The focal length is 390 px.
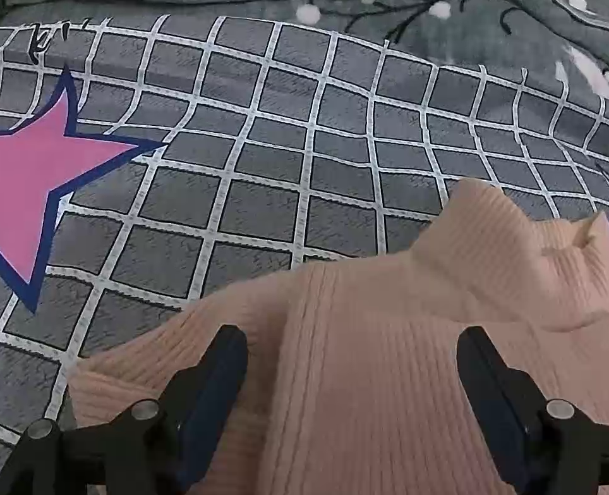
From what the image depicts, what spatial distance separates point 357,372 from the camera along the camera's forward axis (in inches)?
4.67

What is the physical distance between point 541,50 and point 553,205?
153mm

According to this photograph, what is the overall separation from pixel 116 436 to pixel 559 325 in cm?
17.9

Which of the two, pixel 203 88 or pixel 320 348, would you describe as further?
pixel 203 88

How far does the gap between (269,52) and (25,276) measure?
8.15 inches

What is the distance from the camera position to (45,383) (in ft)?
0.39

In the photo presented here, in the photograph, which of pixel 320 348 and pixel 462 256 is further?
pixel 462 256

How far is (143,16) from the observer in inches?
9.05

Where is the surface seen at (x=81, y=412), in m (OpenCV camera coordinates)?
(-0.069, 0.050, 0.097)

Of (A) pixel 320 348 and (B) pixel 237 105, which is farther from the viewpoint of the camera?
(B) pixel 237 105

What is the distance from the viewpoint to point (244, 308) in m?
0.13

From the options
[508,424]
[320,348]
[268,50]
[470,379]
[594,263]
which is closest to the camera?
[508,424]

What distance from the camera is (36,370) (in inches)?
4.71

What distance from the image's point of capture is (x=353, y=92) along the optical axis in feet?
0.88

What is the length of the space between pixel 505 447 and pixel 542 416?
0.01 meters

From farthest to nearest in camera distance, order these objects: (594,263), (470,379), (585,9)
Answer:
(585,9)
(594,263)
(470,379)

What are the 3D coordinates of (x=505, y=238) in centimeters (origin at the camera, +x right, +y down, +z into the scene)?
(9.4, -0.4, 16.7)

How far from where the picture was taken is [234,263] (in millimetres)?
172

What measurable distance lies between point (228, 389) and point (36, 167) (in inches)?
7.31

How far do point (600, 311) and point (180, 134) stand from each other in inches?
10.19

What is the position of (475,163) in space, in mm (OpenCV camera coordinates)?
(119, -59, 251)

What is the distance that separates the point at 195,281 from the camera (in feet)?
0.53

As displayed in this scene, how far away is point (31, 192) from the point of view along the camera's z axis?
0.582 ft
